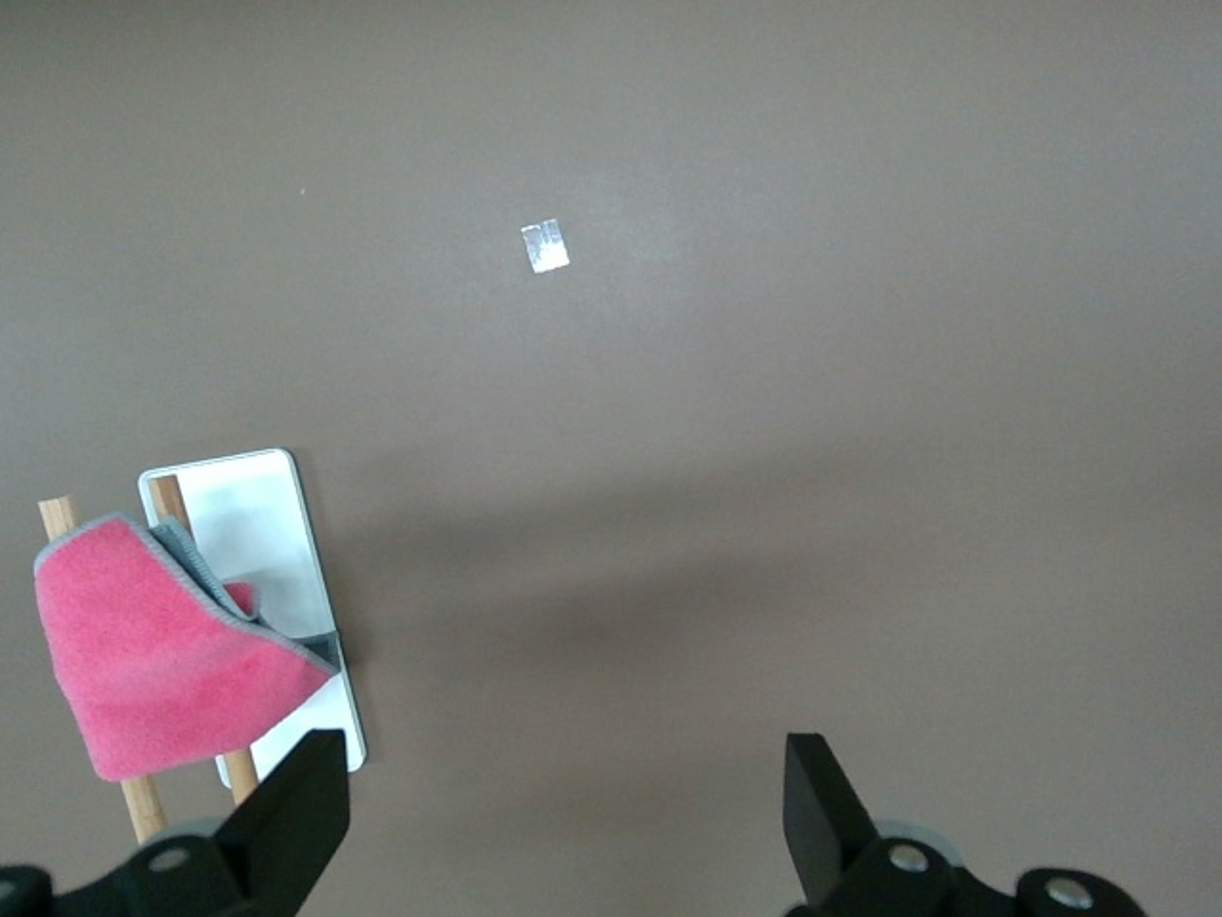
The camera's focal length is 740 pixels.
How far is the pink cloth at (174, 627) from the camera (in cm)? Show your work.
Real span ≈ 14.1 cm
Endpoints: (130, 520), (226, 751)
Span in the image = √((226 - 130)² + (751 - 520)²) = 250 px
Distance from the camera = focal length × real span / span in the image = 740 × 14.1 / 250 = 41.7 cm
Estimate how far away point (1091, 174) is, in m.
0.478
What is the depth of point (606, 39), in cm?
46.5
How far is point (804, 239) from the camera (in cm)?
48.4
